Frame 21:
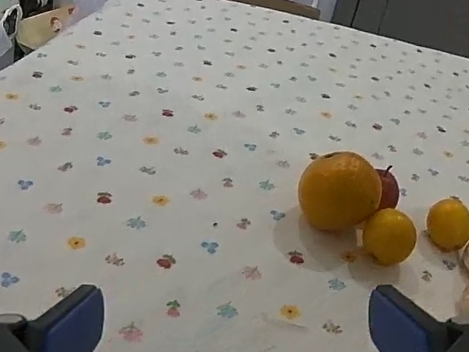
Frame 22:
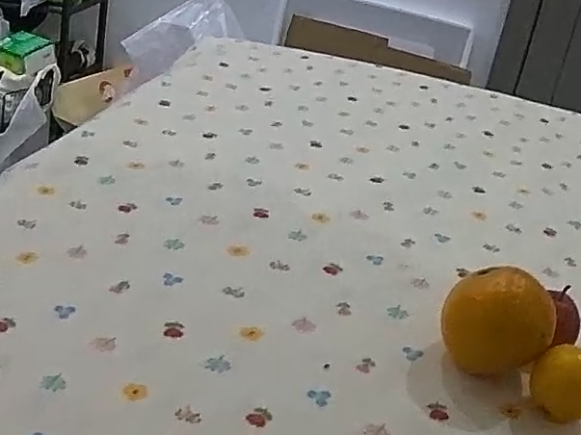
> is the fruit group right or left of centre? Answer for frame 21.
right
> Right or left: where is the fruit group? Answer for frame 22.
right
